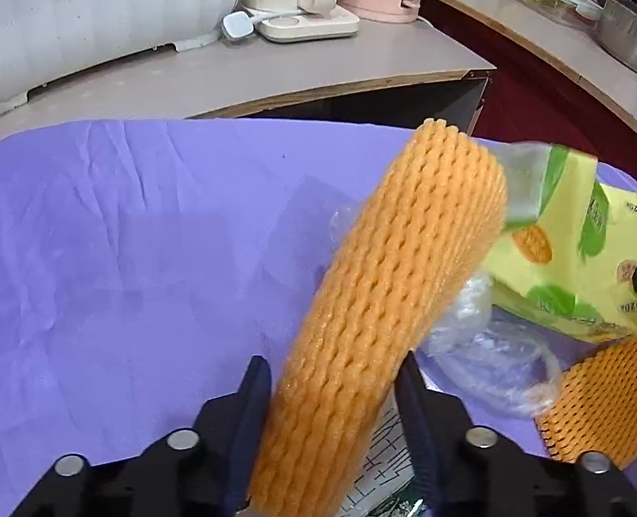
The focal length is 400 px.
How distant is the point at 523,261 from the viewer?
166mm

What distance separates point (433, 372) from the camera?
183 millimetres

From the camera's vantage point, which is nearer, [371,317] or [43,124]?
[371,317]

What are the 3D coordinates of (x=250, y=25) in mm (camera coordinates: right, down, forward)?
(-86, -287, 423)

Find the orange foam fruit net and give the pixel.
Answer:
[381,307]

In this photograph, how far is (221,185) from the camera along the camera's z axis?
239 mm

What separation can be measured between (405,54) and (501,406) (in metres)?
0.46

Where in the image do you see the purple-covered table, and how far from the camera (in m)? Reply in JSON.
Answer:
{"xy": [72, 262], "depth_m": 0.193}

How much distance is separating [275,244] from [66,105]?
1.064 feet

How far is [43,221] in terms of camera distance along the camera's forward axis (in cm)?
20.8

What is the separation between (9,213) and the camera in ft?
0.69

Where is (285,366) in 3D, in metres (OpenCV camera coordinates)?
(-0.010, 0.033, 0.116)

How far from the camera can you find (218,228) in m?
0.22

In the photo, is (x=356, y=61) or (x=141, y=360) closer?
(x=141, y=360)

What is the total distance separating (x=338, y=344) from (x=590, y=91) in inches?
20.64

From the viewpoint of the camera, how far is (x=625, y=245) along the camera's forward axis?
0.568 ft

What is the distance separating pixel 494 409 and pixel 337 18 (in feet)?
1.64

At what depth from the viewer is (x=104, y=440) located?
143 mm

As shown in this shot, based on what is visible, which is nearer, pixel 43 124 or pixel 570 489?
pixel 570 489
